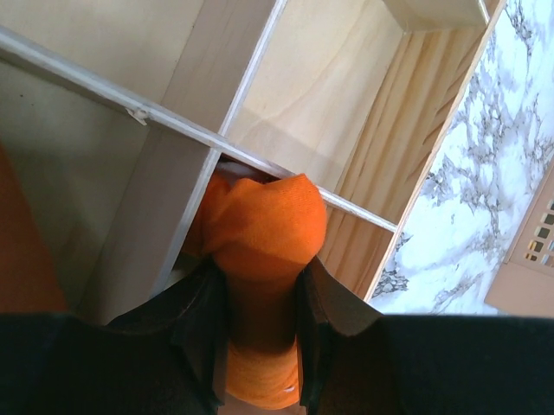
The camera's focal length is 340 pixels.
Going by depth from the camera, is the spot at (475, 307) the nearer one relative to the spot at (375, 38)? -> no
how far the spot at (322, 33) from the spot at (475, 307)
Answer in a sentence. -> The direct distance between the spot at (322, 33) and the spot at (475, 307) works out to 45.7 centimeters.
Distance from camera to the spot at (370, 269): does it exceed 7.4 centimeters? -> yes
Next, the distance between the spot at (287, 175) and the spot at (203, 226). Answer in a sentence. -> distance from the spot at (287, 175) to the spot at (203, 226) is roughly 3.1 centimeters
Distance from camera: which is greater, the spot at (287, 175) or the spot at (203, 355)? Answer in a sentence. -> For the spot at (287, 175) versus the spot at (203, 355), the deeper object is the spot at (287, 175).
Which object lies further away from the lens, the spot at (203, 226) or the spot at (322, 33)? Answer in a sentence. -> Comparing the spot at (322, 33) and the spot at (203, 226), the more distant object is the spot at (322, 33).
